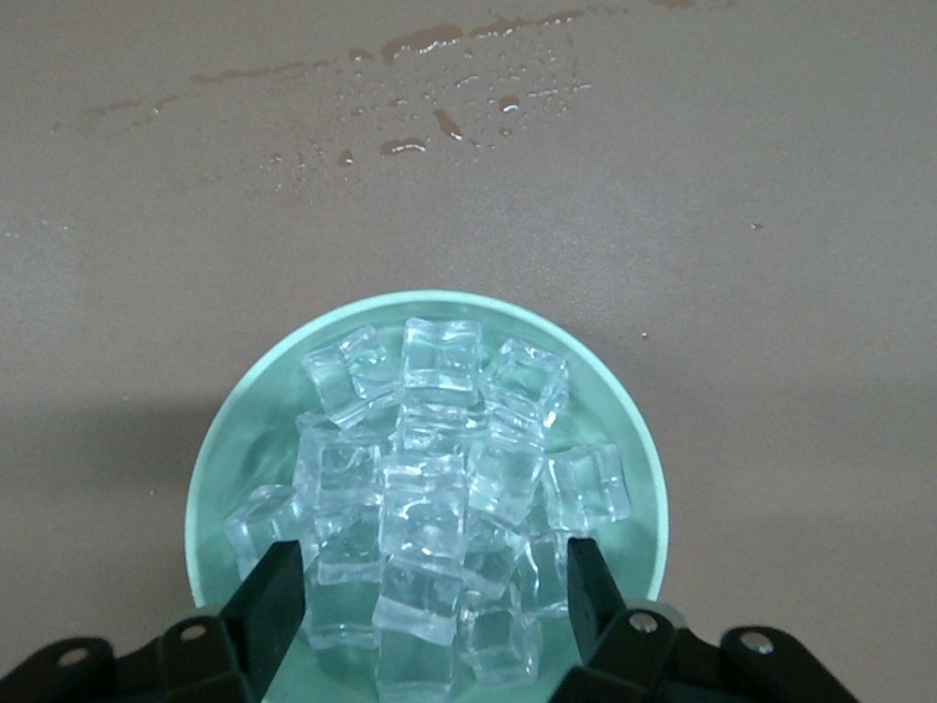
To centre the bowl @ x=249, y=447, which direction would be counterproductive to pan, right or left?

right

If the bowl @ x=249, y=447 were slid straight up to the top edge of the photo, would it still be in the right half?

no

